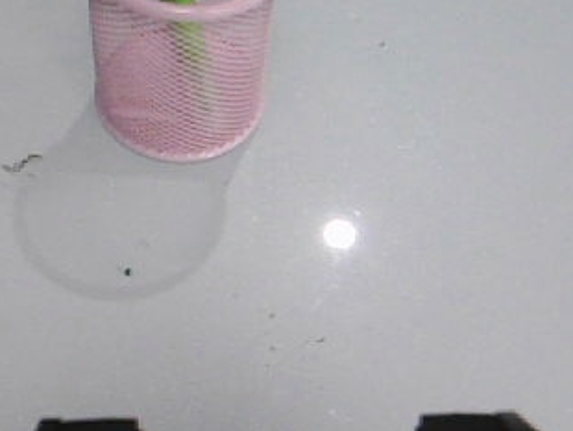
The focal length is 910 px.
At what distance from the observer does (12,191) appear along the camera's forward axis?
0.408 m

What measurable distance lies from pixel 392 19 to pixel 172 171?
15.3 centimetres

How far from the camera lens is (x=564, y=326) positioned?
0.401m

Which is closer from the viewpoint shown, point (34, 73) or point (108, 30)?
point (108, 30)

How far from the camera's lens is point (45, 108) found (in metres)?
0.434

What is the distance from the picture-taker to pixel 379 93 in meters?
0.462

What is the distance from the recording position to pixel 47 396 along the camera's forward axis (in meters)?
0.358

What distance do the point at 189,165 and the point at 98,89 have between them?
0.054 metres

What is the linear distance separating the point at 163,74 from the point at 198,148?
0.173ft

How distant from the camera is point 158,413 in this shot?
14.16 inches

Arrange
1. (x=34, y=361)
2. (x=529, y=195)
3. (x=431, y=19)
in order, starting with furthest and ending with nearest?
1. (x=431, y=19)
2. (x=529, y=195)
3. (x=34, y=361)

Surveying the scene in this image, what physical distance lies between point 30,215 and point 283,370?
0.435ft

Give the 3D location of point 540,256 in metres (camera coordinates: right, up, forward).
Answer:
(0.116, -0.019, 0.419)

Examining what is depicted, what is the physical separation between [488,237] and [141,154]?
0.165 meters

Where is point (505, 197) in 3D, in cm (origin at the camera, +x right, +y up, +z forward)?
(10.4, 0.9, 43.5)

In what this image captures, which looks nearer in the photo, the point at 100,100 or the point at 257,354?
the point at 257,354

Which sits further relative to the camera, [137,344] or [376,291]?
[376,291]

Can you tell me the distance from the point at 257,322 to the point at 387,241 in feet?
0.240

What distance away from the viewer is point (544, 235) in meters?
0.426

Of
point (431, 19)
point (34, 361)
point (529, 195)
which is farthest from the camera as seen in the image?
point (431, 19)

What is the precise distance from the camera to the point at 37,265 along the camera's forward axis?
389 mm

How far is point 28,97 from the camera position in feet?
1.434

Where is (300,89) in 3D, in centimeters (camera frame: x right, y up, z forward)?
(0.7, 6.3, 45.7)
